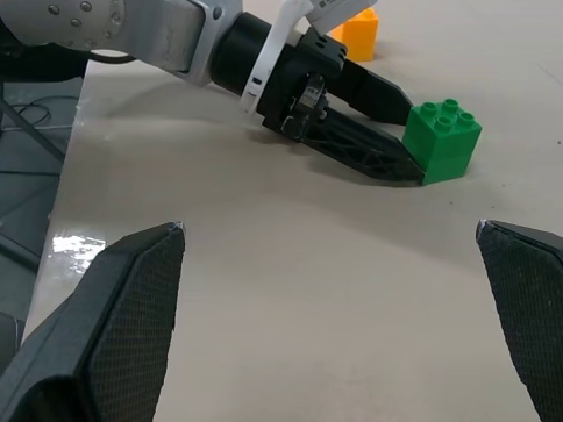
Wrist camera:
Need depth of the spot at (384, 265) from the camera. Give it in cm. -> 22.5 centimetres
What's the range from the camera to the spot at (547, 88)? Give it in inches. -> 14.3 inches
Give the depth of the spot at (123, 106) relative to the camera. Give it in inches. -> 12.4 inches
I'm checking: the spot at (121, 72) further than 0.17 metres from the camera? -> Yep
